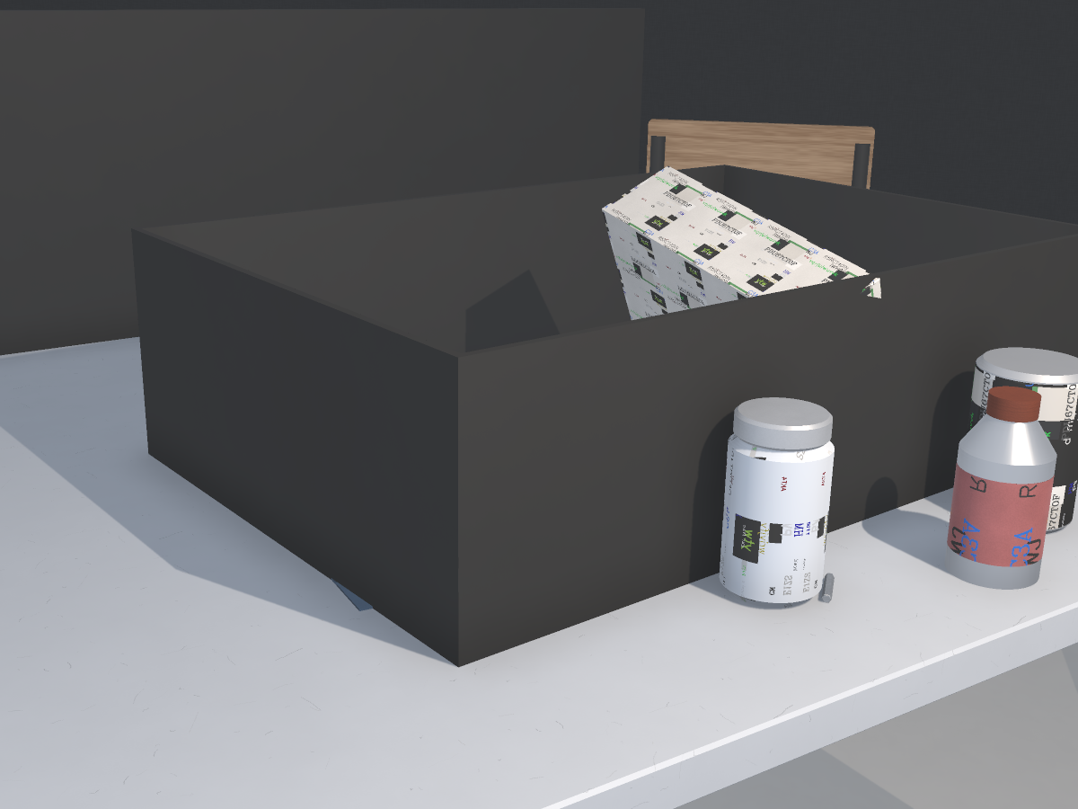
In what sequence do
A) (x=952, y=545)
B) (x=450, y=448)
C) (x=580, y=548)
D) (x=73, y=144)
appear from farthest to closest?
(x=73, y=144) > (x=952, y=545) > (x=580, y=548) > (x=450, y=448)

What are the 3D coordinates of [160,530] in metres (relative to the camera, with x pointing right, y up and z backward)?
(-0.245, -0.082, -0.873)

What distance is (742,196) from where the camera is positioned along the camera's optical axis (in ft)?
4.247

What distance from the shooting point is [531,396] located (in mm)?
695

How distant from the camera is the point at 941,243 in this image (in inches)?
44.42

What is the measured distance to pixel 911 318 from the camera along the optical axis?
2.908 feet

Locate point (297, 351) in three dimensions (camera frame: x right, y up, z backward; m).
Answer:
(-0.141, 0.031, -0.789)

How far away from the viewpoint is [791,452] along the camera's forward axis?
75.3cm

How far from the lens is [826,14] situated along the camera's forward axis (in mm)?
3376

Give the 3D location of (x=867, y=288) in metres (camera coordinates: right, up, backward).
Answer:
(0.206, 0.073, -0.847)

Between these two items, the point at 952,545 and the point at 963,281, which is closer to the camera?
the point at 952,545

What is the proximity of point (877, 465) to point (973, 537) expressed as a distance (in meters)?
0.106

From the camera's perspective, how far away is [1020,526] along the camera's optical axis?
31.50 inches

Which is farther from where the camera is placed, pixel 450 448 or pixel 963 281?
pixel 963 281

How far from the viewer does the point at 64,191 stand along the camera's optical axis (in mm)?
1238

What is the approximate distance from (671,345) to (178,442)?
394 millimetres

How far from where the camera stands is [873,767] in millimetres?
2010

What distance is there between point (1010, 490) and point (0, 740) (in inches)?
22.22

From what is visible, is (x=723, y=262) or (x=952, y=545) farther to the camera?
(x=723, y=262)

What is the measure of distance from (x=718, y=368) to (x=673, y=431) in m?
0.046

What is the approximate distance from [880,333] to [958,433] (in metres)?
0.134

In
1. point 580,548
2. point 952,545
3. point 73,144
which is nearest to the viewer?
point 580,548

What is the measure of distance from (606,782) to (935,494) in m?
0.438
